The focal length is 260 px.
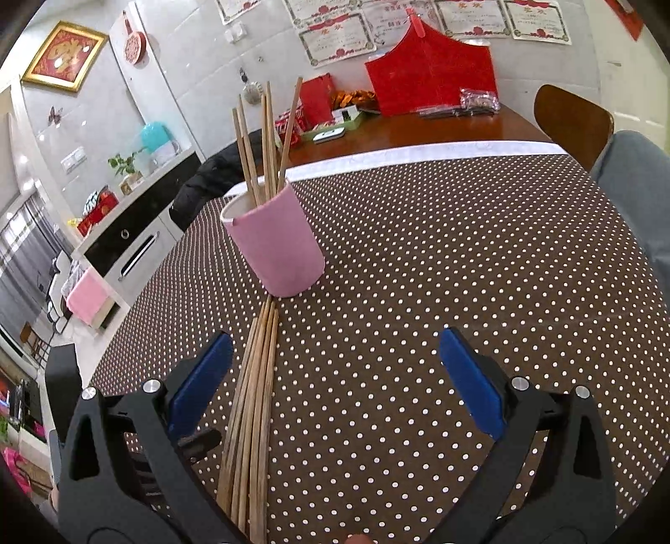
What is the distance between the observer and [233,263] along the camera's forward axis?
14.75 inches

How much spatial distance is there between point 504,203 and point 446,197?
0.266ft

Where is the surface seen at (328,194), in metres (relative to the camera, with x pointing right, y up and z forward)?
(-0.014, 0.108, 0.433)

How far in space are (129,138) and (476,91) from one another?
1.75m

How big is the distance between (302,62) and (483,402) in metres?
1.15

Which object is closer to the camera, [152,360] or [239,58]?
[152,360]

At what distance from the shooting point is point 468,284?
0.21 meters

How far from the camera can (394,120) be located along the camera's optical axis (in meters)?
0.69

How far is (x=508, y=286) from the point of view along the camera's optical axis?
0.20 meters

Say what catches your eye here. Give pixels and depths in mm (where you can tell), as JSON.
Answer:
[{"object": "cup", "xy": [274, 240], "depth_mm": 239}, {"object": "red bag", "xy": [426, 80], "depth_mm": 614}, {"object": "wooden chair", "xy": [574, 121]}]

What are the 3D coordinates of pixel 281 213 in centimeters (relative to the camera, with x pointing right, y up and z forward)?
(-5.1, 4.1, 23.2)

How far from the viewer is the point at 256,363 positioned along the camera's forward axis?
22.2cm

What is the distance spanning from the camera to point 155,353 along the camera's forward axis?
28.5 cm

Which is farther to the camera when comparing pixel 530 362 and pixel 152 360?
pixel 152 360

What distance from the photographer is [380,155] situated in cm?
48.1

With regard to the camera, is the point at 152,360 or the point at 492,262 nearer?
the point at 492,262

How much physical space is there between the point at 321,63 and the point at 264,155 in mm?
858

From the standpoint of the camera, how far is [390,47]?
2.319 ft
